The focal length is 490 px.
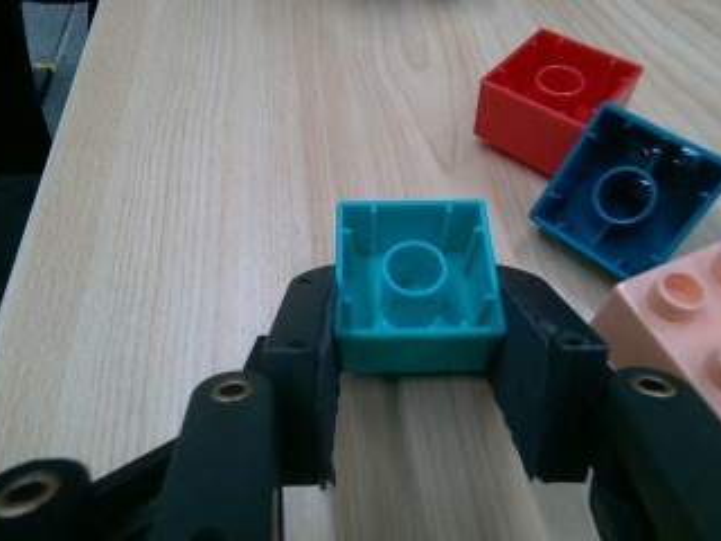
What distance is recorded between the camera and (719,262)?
94 millimetres

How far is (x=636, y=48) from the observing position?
16.9 cm

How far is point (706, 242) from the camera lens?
0.124 metres

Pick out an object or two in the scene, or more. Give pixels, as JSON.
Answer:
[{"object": "teal brick", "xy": [413, 280]}]

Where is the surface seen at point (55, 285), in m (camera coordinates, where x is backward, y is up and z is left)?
(-0.132, -0.004, 0.081)

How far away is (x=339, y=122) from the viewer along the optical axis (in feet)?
0.520

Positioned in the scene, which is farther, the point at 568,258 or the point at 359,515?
the point at 568,258

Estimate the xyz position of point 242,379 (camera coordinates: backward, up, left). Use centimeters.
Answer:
(-6.8, -1.5, 1.6)

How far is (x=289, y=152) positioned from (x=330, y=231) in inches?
1.35

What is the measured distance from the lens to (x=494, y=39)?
0.582ft

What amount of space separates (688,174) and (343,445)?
0.310 feet

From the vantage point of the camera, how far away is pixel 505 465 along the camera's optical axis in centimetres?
9.9

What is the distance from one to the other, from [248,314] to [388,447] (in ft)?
0.154

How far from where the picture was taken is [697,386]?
8.5cm

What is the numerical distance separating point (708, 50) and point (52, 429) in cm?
22.7

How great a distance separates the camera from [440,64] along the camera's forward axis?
0.562ft

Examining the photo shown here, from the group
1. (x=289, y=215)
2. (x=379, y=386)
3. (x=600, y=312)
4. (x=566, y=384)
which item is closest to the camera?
(x=566, y=384)

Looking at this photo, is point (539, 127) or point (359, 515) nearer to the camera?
point (359, 515)
